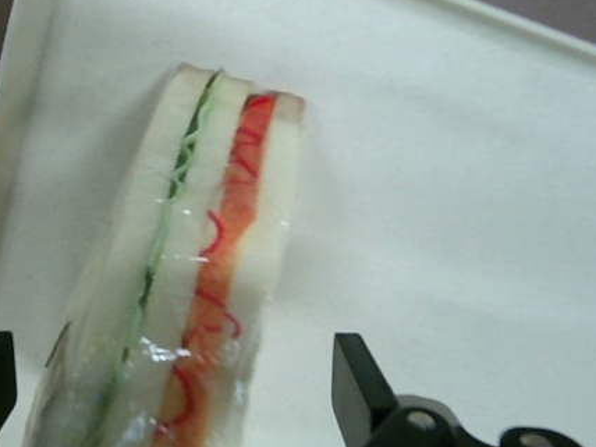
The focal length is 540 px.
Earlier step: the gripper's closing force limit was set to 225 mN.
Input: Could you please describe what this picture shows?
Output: A sandwich in clear plastic wrap, with green and reddish-orange fillings between slices of white bread, lies on a white tray-like surface near black gripper parts.
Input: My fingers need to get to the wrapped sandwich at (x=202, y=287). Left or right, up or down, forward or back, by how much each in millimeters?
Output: Right: 8 millimeters, up: 23 millimeters, back: 14 millimeters.
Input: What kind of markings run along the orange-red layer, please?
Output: Thin, curly red lines.
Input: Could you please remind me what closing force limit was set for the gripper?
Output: It was 225 mN.
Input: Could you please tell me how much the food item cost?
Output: Sorry, the photo can't tell me that.
